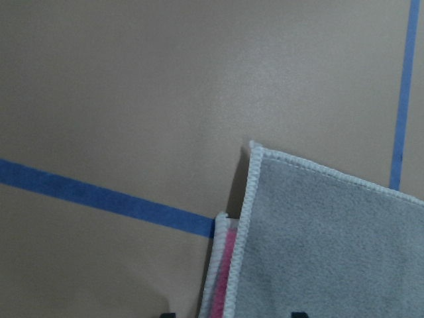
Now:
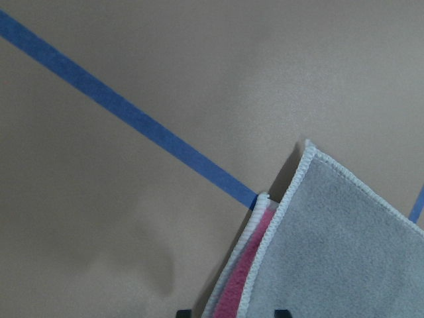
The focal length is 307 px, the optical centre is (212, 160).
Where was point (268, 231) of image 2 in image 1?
[235, 255]
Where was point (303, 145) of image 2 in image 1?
[248, 149]
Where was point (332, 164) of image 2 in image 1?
[286, 159]
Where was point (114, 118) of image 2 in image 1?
[19, 190]
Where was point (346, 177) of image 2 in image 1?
[307, 167]
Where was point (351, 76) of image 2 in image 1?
[278, 60]
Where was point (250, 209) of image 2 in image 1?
[210, 237]
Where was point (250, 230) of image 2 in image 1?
[216, 260]
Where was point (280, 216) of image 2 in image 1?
[244, 234]
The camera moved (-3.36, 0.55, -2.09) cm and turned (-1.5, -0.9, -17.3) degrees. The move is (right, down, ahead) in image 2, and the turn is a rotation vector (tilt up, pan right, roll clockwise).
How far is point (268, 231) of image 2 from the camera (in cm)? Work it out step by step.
Match in image 1: (235, 255)
Lens distortion: small
Without the rotation = (235, 255) rotated by (1.5, 0.9, 17.3) degrees = (212, 250)
Parallax in x = 212 - 268 = -56 px
Pixels from centre = 212 - 212 = 0 px
Depth = (focal length * move right - pixels from centre * move ahead) / parallax = (307 * (-3.36) - 0 * (-2.09)) / (-56) = (-1031.52 - 0) / (-56) = -1031.52 / (-56) = 18.4 cm
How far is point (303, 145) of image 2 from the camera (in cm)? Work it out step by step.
Match in image 1: (248, 149)
Lens distortion: small
Without the rotation = (248, 149) rotated by (1.5, 0.9, 17.3) degrees = (256, 153)
Parallax in x = 256 - 303 = -47 px
Pixels from centre = 256 - 212 = 44 px
Depth = (focal length * move right - pixels from centre * move ahead) / parallax = (307 * (-3.36) - 44 * (-2.09)) / (-47) = (-1031.52 - (-91.96)) / (-47) = -939.56 / (-47) = 20.0 cm
